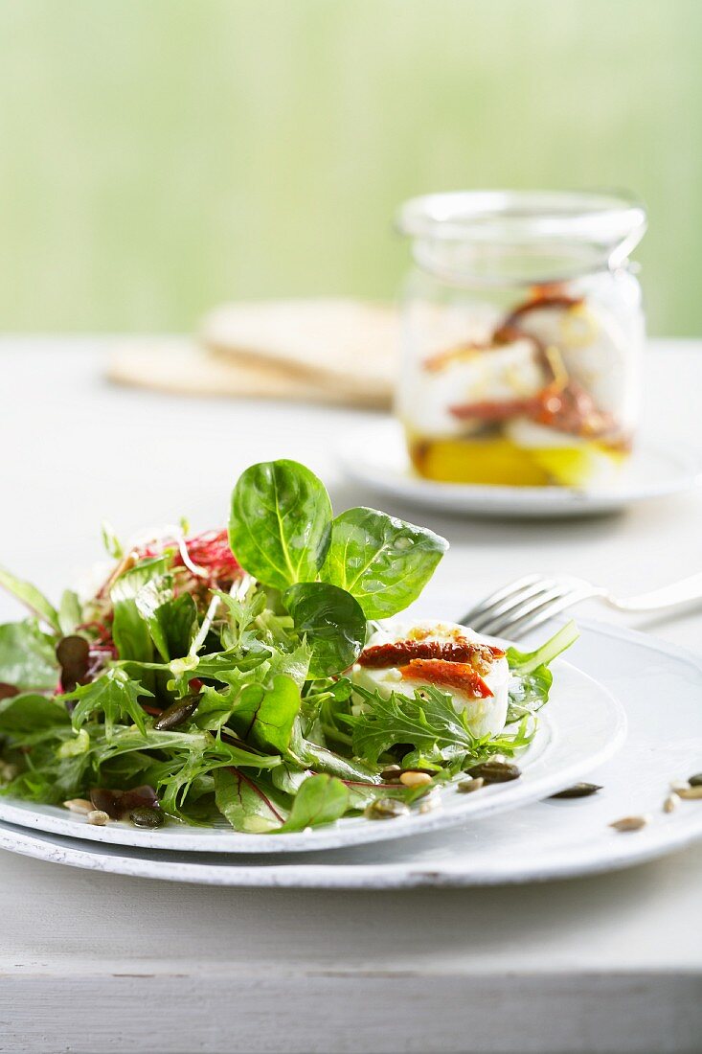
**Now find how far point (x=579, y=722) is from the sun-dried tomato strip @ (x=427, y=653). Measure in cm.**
4.9 cm

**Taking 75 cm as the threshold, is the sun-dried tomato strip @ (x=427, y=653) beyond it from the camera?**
no

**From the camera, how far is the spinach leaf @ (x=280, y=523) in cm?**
58.2 cm

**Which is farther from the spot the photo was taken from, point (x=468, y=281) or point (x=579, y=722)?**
point (x=468, y=281)

